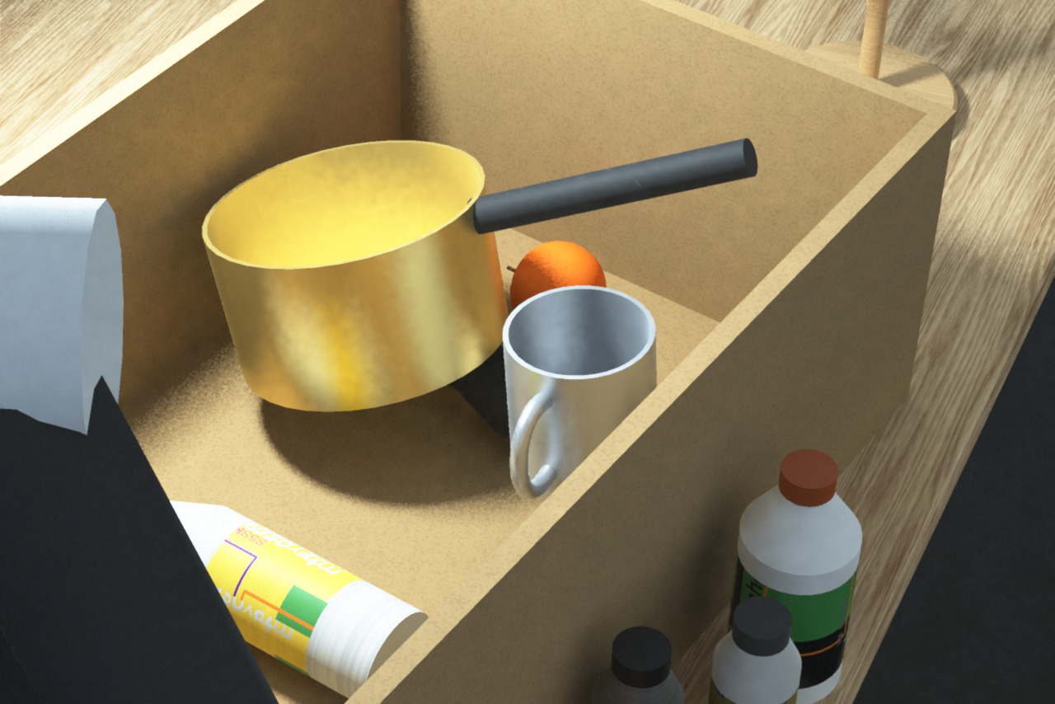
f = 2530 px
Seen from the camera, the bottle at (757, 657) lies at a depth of 1.30 metres.
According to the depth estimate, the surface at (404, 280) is 1.43 metres from the camera.
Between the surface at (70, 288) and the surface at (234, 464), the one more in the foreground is the surface at (70, 288).
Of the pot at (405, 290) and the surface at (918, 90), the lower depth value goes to the pot at (405, 290).
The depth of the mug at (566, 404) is 1.37 metres.
